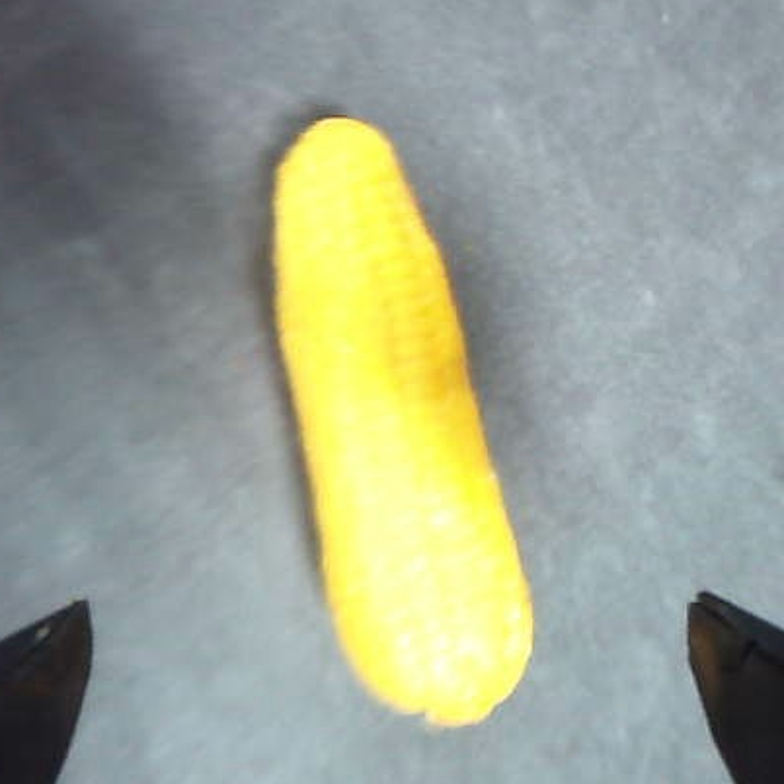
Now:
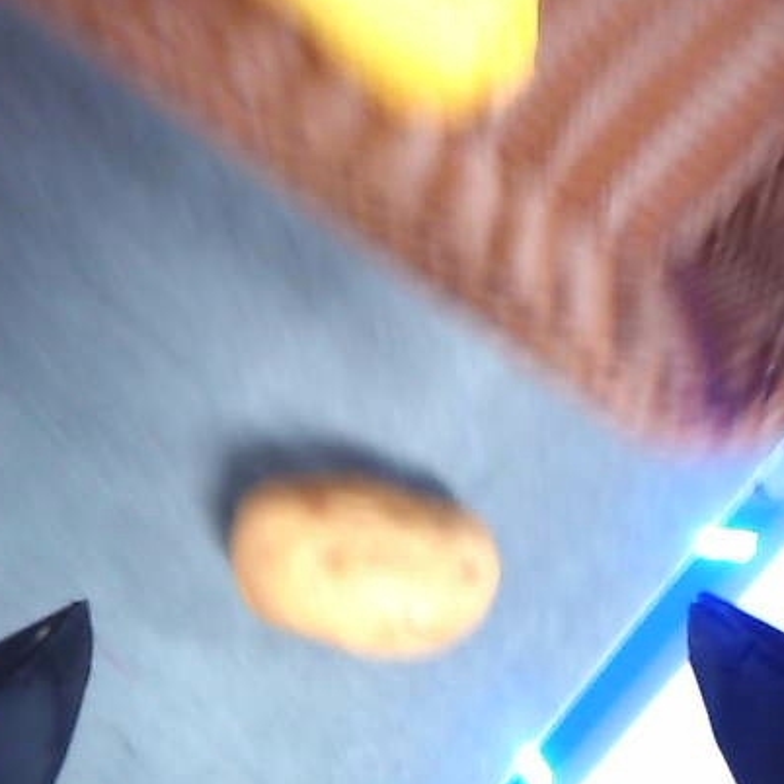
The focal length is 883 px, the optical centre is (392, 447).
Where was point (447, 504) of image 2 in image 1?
out of view
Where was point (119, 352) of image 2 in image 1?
out of view
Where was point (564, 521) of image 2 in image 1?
out of view
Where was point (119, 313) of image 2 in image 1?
out of view
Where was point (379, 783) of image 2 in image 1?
out of view
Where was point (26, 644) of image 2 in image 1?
on the gripper
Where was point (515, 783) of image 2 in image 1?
out of view
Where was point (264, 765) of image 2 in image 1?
out of view
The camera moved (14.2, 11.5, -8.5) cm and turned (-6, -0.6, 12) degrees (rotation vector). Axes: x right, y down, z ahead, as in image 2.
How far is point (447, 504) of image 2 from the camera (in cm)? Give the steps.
Same point in image 1: out of view, so can't triangulate
Depth ≈ 34.1 cm
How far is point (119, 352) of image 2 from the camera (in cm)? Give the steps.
Same point in image 1: out of view, so can't triangulate
Depth ≈ 32.1 cm
